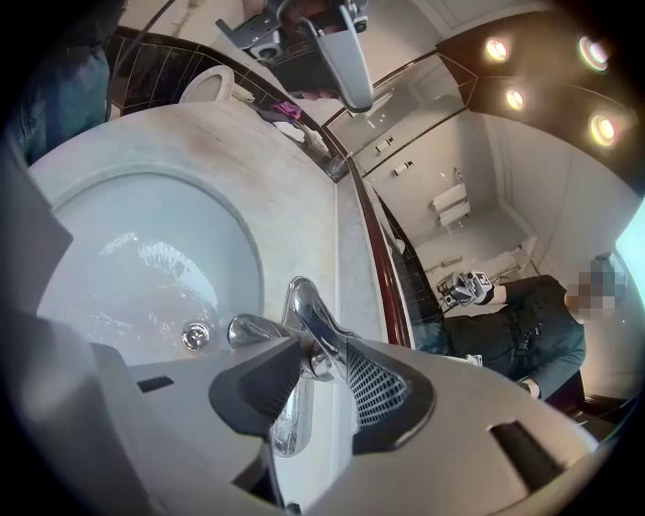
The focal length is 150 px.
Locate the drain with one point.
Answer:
(194, 336)

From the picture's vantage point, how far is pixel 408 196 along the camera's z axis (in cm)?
124.5

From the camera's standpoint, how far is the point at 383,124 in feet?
2.906

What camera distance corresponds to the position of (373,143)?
1006 mm

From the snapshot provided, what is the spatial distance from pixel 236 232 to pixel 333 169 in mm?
674

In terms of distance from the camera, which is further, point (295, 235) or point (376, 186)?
point (376, 186)

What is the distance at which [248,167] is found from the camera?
11.66 inches

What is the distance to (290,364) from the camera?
0.296 ft

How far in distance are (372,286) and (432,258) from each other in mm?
1678

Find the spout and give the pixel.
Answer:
(250,330)

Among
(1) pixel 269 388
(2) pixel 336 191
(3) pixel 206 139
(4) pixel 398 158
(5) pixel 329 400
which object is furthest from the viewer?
(4) pixel 398 158

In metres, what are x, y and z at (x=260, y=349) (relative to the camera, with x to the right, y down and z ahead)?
(-0.037, 0.052, 0.078)

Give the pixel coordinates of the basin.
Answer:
[122,233]

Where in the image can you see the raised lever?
[313, 326]

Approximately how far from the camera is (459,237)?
1.338 m

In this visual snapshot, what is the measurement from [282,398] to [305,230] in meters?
0.323

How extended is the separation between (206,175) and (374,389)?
1.151ft

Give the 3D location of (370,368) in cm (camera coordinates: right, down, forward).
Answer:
(2.6, 6.1, 7.4)

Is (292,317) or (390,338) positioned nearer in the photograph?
(390,338)

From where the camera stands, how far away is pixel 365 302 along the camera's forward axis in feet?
0.872

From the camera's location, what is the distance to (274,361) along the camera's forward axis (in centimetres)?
7.5
